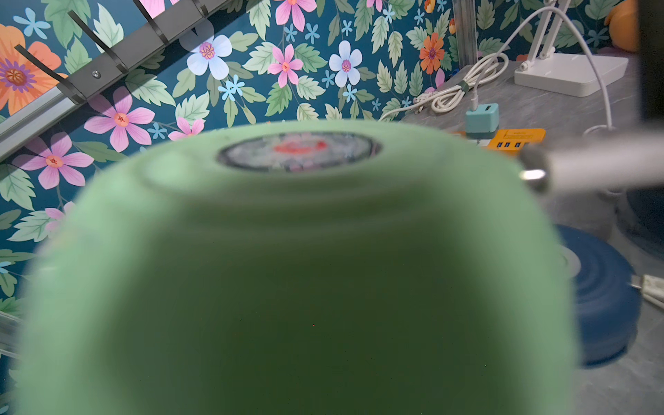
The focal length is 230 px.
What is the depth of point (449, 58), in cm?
65.9
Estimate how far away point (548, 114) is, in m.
0.404
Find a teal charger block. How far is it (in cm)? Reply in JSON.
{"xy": [480, 118], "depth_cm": 37.7}
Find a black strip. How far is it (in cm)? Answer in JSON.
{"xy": [98, 40], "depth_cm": 35.8}
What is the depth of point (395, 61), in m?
0.595
